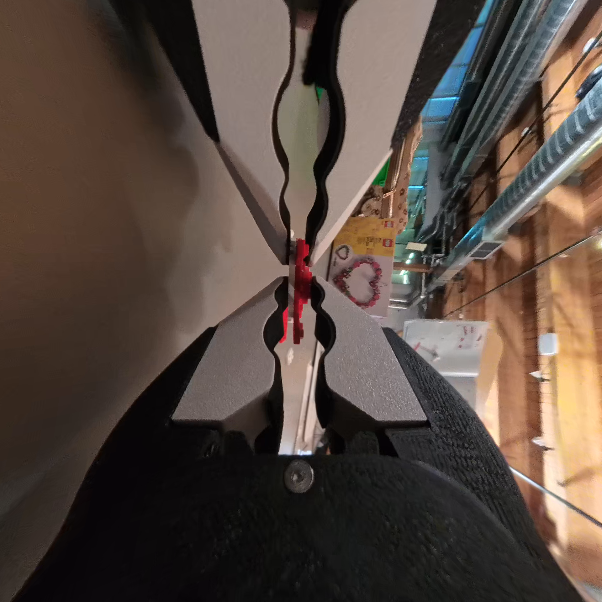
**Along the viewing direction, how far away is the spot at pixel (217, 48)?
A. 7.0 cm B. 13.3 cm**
A

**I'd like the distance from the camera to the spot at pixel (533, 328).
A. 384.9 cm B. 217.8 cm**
A

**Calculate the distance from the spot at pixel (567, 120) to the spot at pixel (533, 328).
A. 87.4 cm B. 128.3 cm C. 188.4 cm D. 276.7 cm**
D

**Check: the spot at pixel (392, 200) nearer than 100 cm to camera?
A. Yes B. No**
A

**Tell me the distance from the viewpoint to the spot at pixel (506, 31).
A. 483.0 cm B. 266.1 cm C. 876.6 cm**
A

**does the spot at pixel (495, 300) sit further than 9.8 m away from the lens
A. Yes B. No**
B

